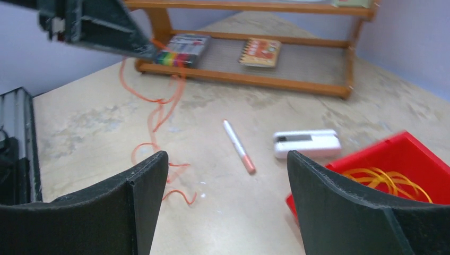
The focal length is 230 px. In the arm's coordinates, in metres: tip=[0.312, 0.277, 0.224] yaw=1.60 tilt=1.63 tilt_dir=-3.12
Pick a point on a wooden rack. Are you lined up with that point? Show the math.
Wooden rack: at (306, 86)
Where the gripper would land if it went straight down: (246, 248)
Error right in the picture ≈ 0.137 m
Error up in the picture ≈ 0.284 m
Picture right, in the arm's axes = (cos(yaw), sin(yaw)) = (cos(1.60), sin(1.60)) = (-0.029, 1.000)
Picture up, in the arm's axes = (-sin(yaw), cos(yaw)) = (-1.000, -0.029)
Move = error right · picture right + error up · picture up = 0.137 · (-0.029, 1.000) + 0.284 · (-1.000, -0.029) = (-0.288, 0.129) m
New position = tip + move = (0.312, 0.277) + (-0.288, 0.129) = (0.024, 0.406) m
Length of the move = √((-0.288)² + 0.129²) = 0.316 m
Lined up (within 0.02 m)? 0.316 ≥ 0.02, so no
